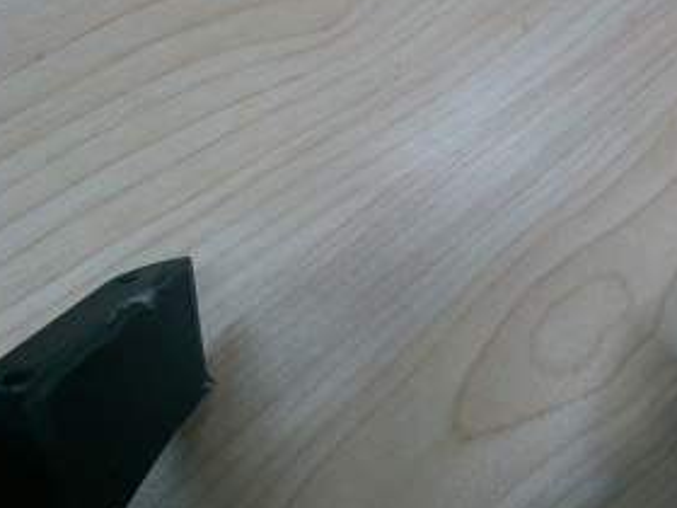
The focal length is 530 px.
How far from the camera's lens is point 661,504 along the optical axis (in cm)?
8.3

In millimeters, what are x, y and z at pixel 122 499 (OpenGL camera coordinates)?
(-28, -32, -70)

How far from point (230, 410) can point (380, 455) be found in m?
0.029

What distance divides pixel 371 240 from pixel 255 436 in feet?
0.146

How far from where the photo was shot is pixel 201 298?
110 mm

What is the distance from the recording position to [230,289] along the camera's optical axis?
110mm

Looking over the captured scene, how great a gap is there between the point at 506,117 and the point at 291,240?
58 millimetres

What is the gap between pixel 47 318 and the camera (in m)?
0.113

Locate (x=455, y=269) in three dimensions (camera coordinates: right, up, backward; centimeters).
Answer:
(2.4, -0.3, -10.6)

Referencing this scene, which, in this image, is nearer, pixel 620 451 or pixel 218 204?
pixel 620 451

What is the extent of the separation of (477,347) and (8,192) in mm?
108

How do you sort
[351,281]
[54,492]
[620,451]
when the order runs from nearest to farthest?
1. [54,492]
2. [620,451]
3. [351,281]

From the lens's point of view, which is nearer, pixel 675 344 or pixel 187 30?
pixel 675 344

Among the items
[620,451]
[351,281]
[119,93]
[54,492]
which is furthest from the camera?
[119,93]

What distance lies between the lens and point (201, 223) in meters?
0.117

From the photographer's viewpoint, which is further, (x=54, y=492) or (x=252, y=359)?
(x=252, y=359)

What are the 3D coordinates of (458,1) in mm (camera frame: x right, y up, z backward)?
(32, 67, -137)

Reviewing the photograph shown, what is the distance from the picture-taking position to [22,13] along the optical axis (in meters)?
0.150

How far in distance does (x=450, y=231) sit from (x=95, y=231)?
0.076 meters

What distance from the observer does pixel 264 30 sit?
0.139 m

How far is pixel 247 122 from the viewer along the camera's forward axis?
5.00 inches

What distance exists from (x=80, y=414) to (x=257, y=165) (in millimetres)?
70

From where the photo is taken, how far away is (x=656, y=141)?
4.45 inches
